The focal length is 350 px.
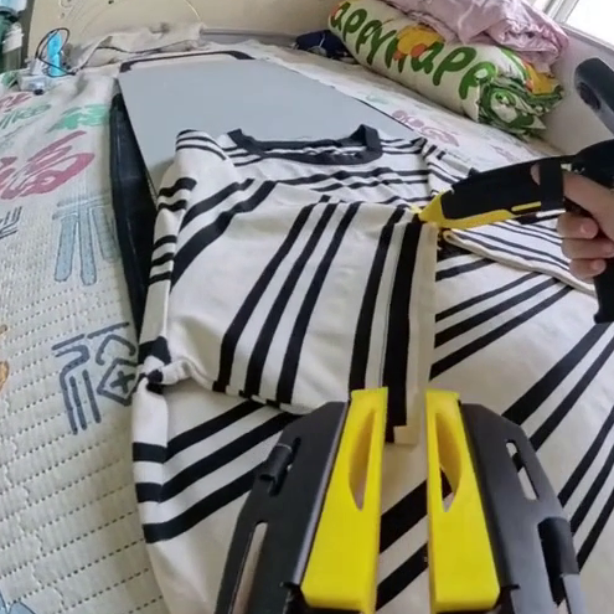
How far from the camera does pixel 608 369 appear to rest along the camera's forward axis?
0.285 m

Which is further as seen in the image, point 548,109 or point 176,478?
point 548,109

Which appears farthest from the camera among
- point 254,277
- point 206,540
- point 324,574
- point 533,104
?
point 533,104

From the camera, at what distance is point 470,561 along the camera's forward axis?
0.051m

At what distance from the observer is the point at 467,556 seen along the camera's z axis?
2.07 inches

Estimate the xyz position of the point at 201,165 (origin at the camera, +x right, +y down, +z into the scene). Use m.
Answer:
(-0.112, -0.145, 0.350)

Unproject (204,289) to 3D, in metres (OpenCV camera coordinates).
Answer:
(-0.080, -0.015, 0.274)

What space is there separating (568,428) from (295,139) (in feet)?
1.811

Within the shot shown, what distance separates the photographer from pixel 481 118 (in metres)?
1.321

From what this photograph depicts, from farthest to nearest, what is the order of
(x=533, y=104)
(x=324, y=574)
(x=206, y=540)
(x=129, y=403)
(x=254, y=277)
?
(x=533, y=104), (x=254, y=277), (x=129, y=403), (x=206, y=540), (x=324, y=574)

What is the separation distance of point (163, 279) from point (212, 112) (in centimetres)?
50.1

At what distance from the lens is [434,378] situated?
0.793ft

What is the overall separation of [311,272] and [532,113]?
1779 mm

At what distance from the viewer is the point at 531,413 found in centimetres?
22.9

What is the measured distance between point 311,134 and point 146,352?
19.23 inches

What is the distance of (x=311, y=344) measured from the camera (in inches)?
10.05

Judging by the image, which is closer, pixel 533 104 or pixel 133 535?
pixel 133 535

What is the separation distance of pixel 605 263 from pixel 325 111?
0.673m

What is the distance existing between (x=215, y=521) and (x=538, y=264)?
1.457 feet

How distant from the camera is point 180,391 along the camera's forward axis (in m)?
0.223

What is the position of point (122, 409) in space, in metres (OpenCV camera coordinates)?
(-0.128, 0.061, 0.218)

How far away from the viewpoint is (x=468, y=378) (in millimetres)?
246
